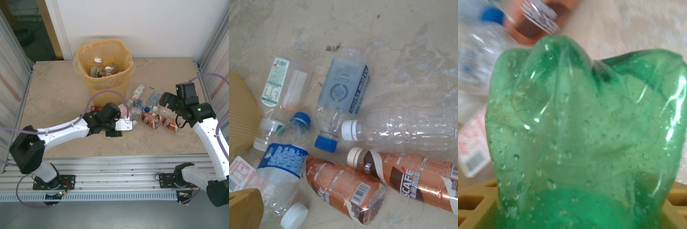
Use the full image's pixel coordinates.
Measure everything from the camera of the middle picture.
Does the ray from the fingers go within 0.02 m of the blue-capped bottle at <342, 96>? (Y/N)
Answer:
N
how far in front of the tool tip is the blue-capped bottle at <342, 96>, along the approach
Answer in a sentence.
Answer:
For the fingertips to be even with the blue-capped bottle at <342, 96>, the arm must advance 0.218 m.
